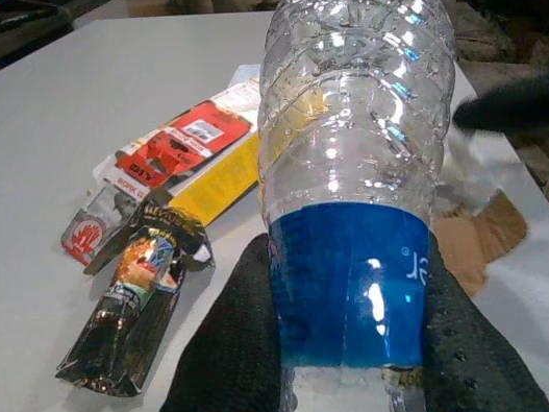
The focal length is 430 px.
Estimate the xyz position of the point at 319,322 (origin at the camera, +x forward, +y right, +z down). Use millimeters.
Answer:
(62, 7, 17)

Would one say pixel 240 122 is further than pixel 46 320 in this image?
Yes

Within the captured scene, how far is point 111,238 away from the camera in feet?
0.887

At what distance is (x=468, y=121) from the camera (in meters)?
0.258

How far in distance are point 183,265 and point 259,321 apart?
0.675 ft

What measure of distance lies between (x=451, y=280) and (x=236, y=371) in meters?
0.041

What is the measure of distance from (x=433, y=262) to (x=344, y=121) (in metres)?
0.032

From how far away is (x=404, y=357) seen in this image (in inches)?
2.38

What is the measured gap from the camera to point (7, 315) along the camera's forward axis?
0.846 feet

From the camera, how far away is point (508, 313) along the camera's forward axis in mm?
230

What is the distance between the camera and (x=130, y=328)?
0.213 metres

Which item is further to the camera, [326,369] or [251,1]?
[251,1]

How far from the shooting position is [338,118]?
0.083 metres

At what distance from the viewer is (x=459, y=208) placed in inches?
11.81

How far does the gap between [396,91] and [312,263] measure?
0.148 feet

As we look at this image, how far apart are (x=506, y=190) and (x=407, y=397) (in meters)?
0.313

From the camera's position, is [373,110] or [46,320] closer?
[373,110]

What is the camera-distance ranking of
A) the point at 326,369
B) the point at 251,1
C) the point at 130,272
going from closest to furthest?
the point at 326,369
the point at 130,272
the point at 251,1

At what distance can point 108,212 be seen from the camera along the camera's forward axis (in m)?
0.300

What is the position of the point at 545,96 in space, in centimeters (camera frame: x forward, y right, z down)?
(22.1, 14.4, -5.8)

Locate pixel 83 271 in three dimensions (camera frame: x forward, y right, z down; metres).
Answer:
(0.268, -0.119, 0.041)

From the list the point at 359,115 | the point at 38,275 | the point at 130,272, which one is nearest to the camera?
the point at 359,115

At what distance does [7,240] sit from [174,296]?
0.507 ft
